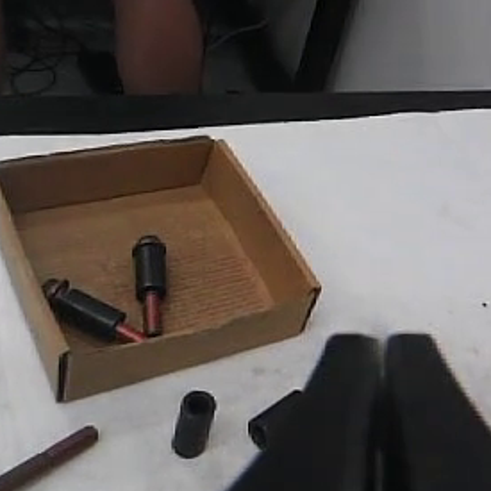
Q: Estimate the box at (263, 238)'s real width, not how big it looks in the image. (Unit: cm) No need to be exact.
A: 16 cm
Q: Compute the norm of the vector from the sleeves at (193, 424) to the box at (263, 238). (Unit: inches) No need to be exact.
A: 6 in
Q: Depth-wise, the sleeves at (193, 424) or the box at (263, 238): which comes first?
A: The sleeves
